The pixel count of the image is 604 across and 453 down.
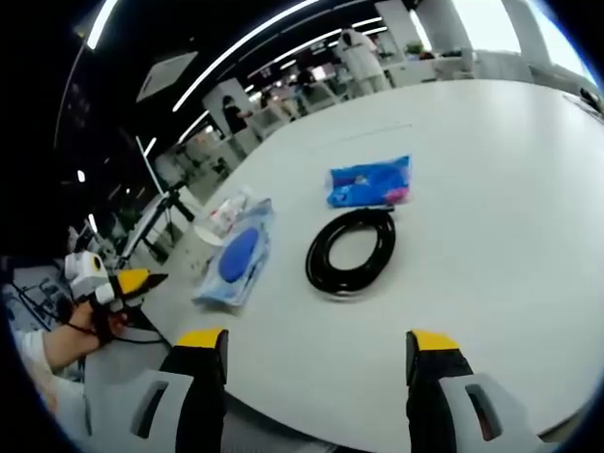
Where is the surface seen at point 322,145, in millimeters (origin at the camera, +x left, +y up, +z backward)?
(-55, 230, -544)

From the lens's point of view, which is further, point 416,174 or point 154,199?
point 154,199

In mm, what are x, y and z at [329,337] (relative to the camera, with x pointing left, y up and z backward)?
(-24, -104, -170)

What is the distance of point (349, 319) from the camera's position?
6.84 inches

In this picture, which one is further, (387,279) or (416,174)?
(416,174)

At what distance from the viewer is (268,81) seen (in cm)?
291.8

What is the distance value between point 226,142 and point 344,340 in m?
4.38

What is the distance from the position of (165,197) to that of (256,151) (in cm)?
53.7

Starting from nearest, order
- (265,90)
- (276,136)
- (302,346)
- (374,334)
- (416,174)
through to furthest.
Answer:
(374,334)
(302,346)
(416,174)
(276,136)
(265,90)

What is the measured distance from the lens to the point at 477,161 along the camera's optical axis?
21.4 centimetres

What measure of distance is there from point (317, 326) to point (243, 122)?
3.66 meters

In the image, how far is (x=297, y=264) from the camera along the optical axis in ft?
0.86

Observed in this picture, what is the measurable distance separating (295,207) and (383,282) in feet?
0.73

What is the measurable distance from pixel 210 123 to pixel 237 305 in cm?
520.6

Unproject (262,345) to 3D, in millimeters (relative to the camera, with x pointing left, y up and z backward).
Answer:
(46, -131, -197)

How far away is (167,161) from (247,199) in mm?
5219

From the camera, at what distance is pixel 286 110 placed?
2.75 metres

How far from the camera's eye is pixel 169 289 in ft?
1.36

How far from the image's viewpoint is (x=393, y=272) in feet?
0.60

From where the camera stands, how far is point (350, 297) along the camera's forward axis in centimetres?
18.9

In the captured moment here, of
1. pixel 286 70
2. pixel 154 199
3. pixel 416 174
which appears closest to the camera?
pixel 416 174

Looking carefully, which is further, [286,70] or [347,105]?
[286,70]

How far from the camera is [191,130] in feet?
13.43
